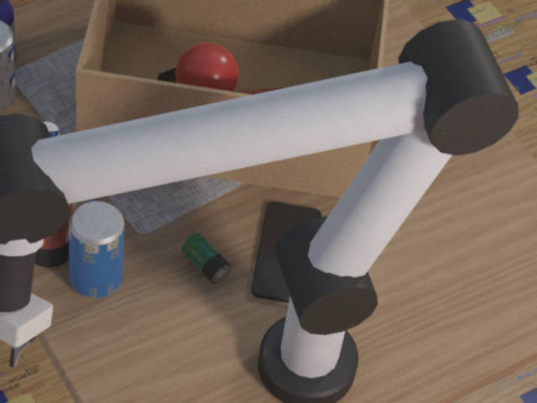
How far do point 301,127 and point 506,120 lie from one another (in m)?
0.201

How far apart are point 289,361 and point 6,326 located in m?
0.380

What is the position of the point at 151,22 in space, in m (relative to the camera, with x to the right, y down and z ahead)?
(-0.167, -0.256, 2.234)

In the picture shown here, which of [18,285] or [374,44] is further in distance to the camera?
[374,44]

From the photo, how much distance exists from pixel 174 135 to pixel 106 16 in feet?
2.063

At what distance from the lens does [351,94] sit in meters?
1.533

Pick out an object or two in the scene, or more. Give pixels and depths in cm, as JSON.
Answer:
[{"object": "battery", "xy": [206, 258], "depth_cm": 197.0}]

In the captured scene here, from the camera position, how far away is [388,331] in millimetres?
1965

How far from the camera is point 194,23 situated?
2.224m

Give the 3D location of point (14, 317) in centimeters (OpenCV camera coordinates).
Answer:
(-26.6, 12.2, 164.3)

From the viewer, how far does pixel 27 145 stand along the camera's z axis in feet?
5.153

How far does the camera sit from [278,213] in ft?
6.734

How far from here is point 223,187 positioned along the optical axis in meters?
2.079

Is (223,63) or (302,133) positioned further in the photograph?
(223,63)

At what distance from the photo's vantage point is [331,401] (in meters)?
1.882

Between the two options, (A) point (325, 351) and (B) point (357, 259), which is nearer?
(B) point (357, 259)

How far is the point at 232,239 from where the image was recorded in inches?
79.92

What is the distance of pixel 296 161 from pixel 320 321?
0.350 m
